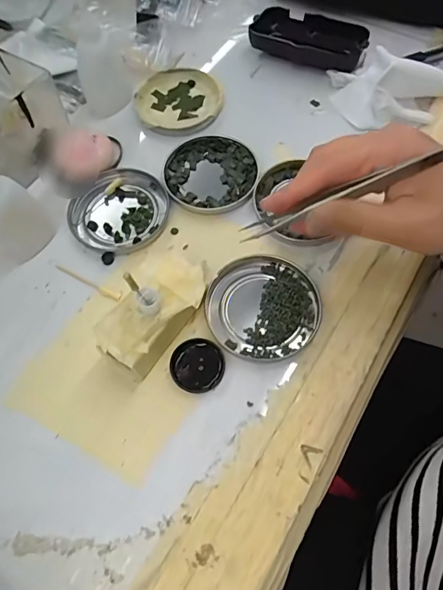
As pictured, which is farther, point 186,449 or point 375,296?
point 375,296

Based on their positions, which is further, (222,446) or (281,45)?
(281,45)

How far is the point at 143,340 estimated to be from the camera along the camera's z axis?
0.862ft

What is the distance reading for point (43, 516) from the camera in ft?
0.85

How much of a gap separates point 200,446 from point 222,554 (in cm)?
5.9

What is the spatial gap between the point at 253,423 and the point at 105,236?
181 mm

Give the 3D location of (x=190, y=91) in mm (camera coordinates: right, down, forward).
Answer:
(-30, -196, 406)

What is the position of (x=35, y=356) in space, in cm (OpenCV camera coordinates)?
(-12.9, 4.2, 30.0)

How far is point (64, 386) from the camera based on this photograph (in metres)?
0.29

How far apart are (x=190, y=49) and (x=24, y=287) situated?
293mm

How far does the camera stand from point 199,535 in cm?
25.2

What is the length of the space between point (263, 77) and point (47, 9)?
25.7 cm

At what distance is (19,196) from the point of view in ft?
0.97

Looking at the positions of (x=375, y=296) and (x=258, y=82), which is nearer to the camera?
(x=375, y=296)

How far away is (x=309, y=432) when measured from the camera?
27.2 cm

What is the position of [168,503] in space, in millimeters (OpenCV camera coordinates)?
(-32, 123, 260)

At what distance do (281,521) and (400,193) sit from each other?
198 millimetres

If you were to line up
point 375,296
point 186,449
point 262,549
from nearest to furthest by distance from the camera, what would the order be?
1. point 262,549
2. point 186,449
3. point 375,296

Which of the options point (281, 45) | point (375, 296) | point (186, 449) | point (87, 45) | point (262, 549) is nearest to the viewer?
point (262, 549)

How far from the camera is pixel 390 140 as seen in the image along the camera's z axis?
22.8cm

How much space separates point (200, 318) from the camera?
1.002ft

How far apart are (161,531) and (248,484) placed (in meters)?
0.06

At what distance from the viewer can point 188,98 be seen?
0.40 m
